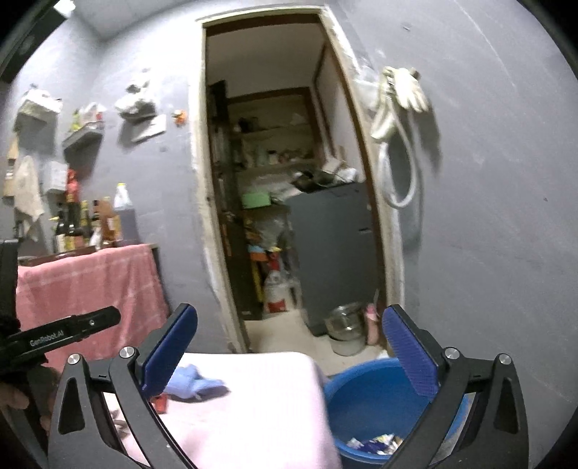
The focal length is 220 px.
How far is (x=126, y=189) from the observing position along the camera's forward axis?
754 mm

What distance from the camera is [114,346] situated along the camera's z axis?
0.400 meters

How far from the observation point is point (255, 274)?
1727mm

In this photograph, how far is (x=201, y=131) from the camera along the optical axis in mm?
782

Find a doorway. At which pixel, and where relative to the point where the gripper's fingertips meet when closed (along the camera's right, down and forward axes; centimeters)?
(289,201), offset (1.2, -24.1, 104.7)

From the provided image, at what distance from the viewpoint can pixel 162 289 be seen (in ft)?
2.614

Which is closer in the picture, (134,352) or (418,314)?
(134,352)

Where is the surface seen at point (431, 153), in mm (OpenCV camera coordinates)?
(511, -306, 619)

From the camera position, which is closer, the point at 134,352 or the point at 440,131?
the point at 134,352

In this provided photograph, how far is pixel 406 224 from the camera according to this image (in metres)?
0.823

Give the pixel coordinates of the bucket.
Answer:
(368,403)

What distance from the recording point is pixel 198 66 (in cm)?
73.6

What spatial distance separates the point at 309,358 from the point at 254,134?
209.0cm

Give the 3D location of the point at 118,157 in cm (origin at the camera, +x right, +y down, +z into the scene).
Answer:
(-76.1, -37.3, 73.8)

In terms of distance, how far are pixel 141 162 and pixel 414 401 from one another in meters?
1.207

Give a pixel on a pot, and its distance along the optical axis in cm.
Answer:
(344, 326), 101.2 cm

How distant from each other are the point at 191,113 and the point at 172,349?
3.133 ft

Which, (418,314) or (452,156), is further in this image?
(418,314)

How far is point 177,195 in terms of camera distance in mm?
781

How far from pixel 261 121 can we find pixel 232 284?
1.785 m
